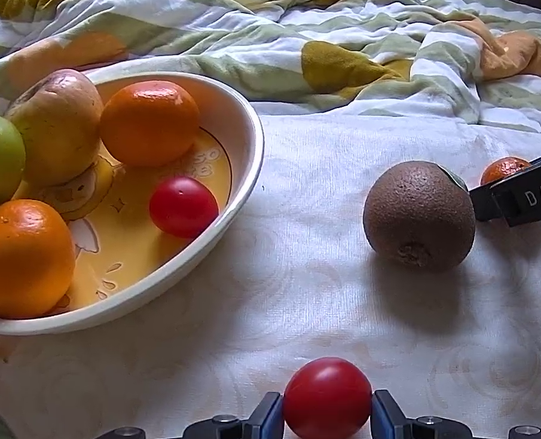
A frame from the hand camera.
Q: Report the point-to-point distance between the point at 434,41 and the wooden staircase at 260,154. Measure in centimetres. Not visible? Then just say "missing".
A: missing
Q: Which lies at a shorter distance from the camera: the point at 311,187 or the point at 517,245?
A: point at 517,245
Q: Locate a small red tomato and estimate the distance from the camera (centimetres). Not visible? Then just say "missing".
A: 326,408, 12.7 centimetres
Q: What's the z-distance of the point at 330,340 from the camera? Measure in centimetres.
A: 18.0
